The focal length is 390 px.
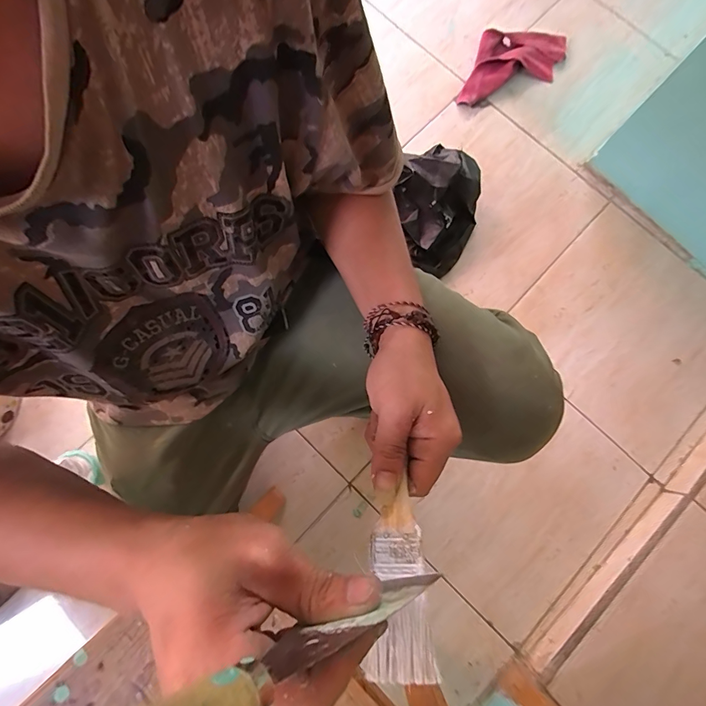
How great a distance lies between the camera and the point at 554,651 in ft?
2.116

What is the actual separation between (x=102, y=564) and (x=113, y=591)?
14 millimetres

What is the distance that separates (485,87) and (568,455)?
793mm

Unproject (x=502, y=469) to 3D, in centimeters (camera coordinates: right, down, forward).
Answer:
(26.9, 20.9, 69.5)

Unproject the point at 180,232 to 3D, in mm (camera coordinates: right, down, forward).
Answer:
(-107, -74, 238)

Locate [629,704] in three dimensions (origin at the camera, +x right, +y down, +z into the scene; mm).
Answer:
(436, 556, 609)

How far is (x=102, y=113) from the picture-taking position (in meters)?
0.167

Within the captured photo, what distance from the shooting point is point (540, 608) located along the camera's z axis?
2.215 ft

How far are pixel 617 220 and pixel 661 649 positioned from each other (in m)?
0.787

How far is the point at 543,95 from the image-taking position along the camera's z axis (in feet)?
2.863

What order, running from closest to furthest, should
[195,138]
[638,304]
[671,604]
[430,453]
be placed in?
[195,138], [430,453], [671,604], [638,304]

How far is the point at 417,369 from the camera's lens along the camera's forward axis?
0.258 meters

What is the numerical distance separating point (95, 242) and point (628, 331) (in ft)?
2.948

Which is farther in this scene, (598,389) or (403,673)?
(598,389)

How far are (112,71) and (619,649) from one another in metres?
0.924

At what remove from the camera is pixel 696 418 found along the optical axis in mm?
742

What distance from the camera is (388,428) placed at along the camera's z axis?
0.815 feet

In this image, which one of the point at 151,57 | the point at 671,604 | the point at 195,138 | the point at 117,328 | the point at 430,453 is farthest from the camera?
the point at 671,604

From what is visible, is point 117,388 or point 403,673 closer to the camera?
point 403,673

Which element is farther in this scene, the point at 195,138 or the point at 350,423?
the point at 350,423

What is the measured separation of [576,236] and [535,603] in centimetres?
70.9

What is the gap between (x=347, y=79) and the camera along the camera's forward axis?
23.7 centimetres

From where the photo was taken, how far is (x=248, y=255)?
0.279 metres
